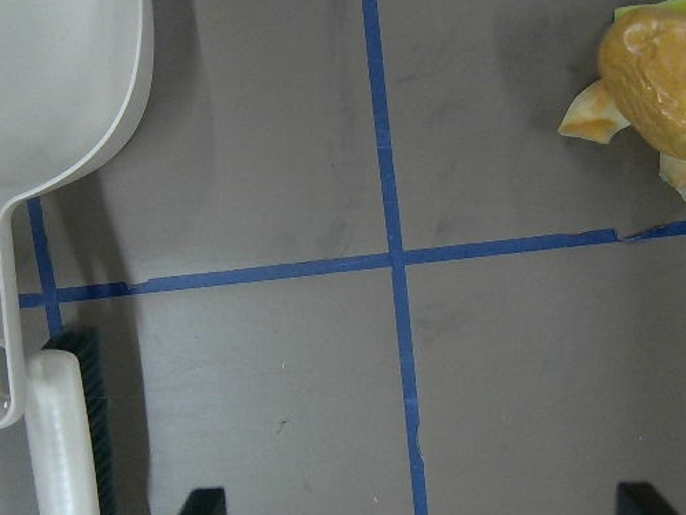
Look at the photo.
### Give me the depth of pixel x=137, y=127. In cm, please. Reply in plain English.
The camera is 43.7 cm from pixel x=137, y=127.

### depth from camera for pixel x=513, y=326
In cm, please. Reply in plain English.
It's 43.9 cm away.

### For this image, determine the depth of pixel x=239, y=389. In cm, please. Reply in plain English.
Around 45.0 cm.

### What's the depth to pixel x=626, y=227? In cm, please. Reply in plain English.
I'd estimate 42.9 cm.

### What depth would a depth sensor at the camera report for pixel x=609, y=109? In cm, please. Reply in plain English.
Its depth is about 39.6 cm.

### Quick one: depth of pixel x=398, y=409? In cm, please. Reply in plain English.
Pixel x=398, y=409 sits about 44.7 cm away.

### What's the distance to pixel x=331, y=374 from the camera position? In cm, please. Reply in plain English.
Approximately 44.7 cm.

